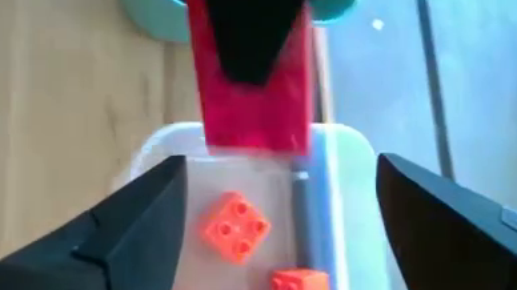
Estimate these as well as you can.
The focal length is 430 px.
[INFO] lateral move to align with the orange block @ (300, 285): right: 23mm
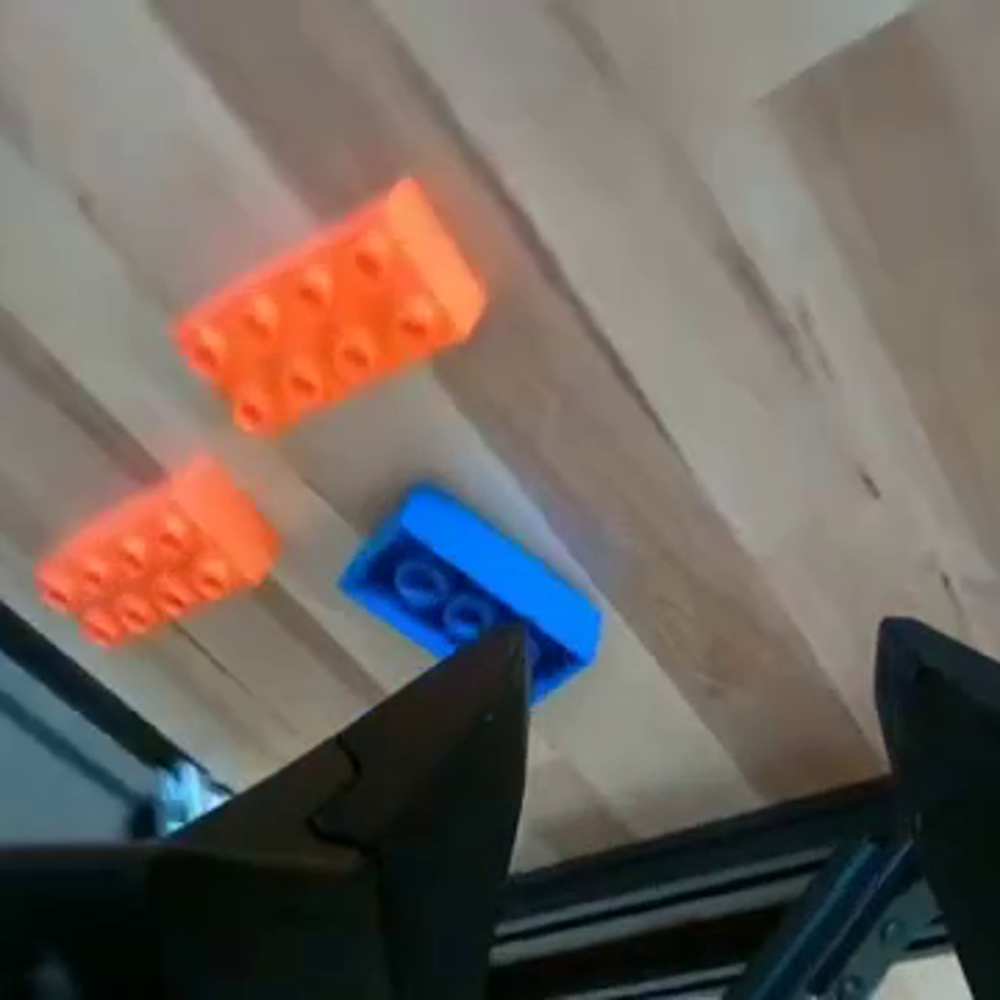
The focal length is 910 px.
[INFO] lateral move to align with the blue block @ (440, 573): left: 60mm
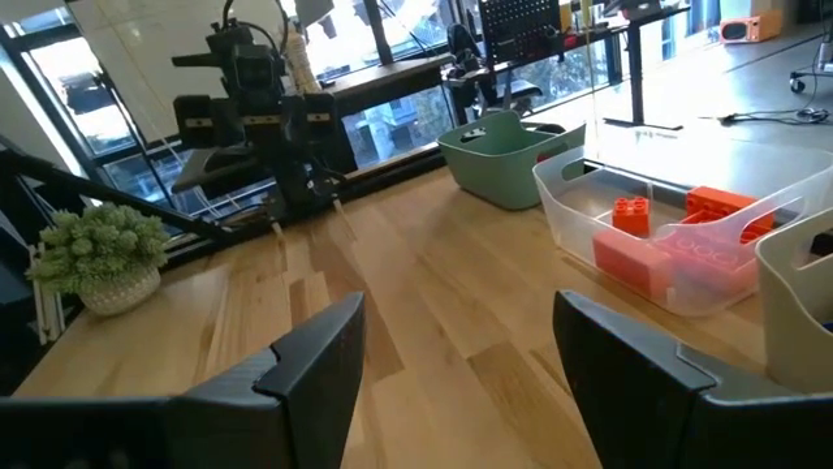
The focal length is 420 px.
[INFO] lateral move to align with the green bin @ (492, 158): right: 68mm
